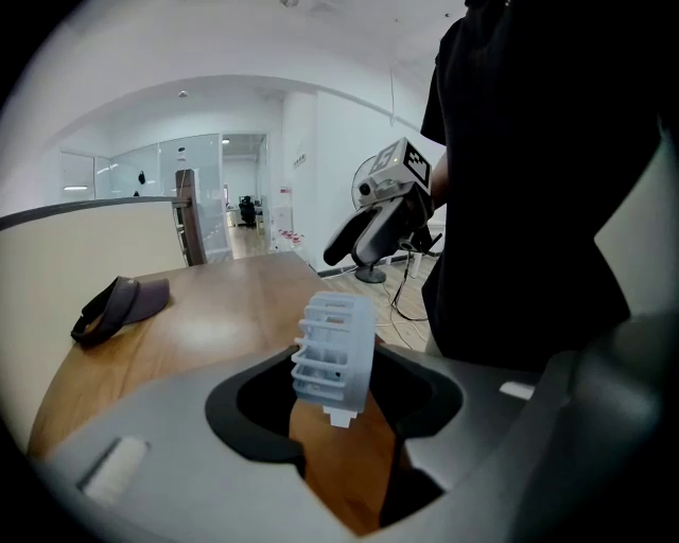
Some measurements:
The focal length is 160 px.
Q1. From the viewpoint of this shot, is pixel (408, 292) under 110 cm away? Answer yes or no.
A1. no

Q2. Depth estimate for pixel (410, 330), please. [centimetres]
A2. 120.1

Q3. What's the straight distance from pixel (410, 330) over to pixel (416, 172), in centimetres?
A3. 130.9

